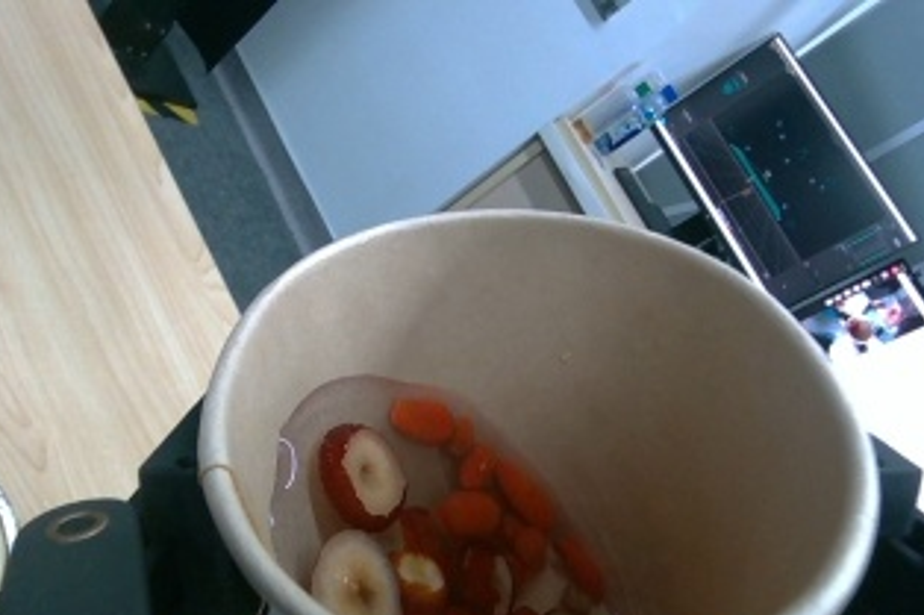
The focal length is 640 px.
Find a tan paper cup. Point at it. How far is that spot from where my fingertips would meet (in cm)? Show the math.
Where the fingertips would meet: pixel (492, 390), depth ≈ 11.2 cm
Tan paper cup: pixel (645, 375), depth ≈ 10.8 cm
Forward = object depth - fingertip depth = 10.8 - 11.2 = -0.4 cm
Right of the fingertips ≈ 2.5 cm
Down from the fingertips ≈ -0.3 cm
Total distance = √(forward² + right² + down²) = √((-0.4)² + 2.5² + (-0.3)²) = 2.5 cm
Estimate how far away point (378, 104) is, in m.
1.583
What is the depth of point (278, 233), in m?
1.657
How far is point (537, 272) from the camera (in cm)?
11.2
